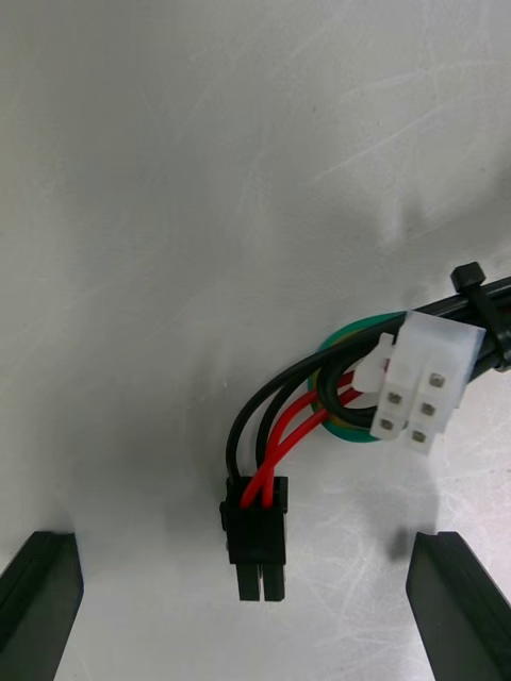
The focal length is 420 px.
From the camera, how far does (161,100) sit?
7.3 centimetres

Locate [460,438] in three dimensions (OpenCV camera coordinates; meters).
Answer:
(0.050, 0.023, 0.099)

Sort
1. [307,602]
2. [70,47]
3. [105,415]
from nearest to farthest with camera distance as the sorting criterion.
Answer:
[70,47] → [105,415] → [307,602]

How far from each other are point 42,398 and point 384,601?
0.336ft

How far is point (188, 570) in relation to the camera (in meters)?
0.104

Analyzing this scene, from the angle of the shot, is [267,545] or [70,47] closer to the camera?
[70,47]

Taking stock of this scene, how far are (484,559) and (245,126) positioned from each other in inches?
4.77

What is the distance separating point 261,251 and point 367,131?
2.9 cm

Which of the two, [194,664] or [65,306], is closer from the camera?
[65,306]

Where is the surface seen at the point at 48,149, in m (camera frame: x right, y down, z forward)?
(-0.036, -0.035, 0.074)

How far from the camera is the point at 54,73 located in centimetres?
7.1

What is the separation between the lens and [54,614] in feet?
0.284

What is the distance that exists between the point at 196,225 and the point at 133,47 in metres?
0.031

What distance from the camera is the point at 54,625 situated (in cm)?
8.7

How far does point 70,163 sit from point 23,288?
0.026 metres

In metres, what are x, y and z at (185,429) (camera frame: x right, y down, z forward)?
(-0.014, 0.019, 0.093)

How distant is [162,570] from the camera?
10.4 cm

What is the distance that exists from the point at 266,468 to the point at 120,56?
3.22 inches

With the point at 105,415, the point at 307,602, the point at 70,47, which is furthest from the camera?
the point at 307,602

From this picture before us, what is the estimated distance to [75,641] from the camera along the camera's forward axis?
108 millimetres

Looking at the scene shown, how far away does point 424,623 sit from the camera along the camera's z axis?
0.095 meters

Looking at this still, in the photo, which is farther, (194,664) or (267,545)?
(194,664)

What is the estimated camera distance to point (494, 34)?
0.074 metres
